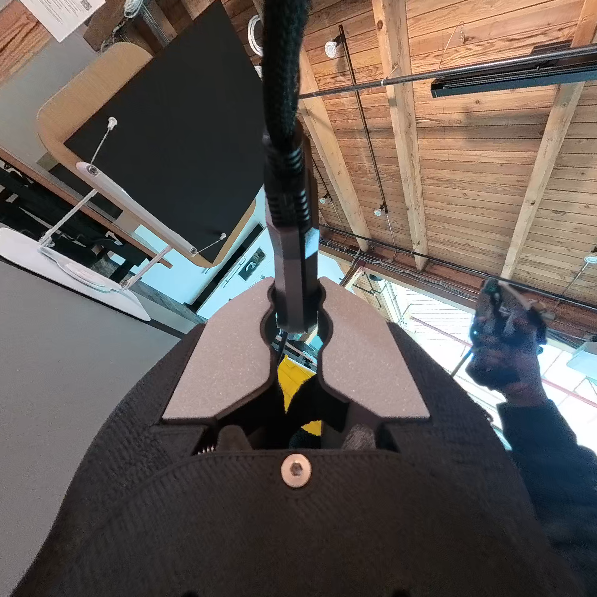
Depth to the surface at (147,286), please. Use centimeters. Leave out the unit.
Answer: 441.2
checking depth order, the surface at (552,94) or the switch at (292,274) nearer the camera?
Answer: switch at (292,274)
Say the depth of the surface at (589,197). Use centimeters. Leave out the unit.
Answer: 226.8
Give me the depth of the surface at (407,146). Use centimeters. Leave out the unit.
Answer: 275.7
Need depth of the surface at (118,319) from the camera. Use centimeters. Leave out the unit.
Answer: 39.8
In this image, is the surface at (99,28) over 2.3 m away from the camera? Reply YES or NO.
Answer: YES
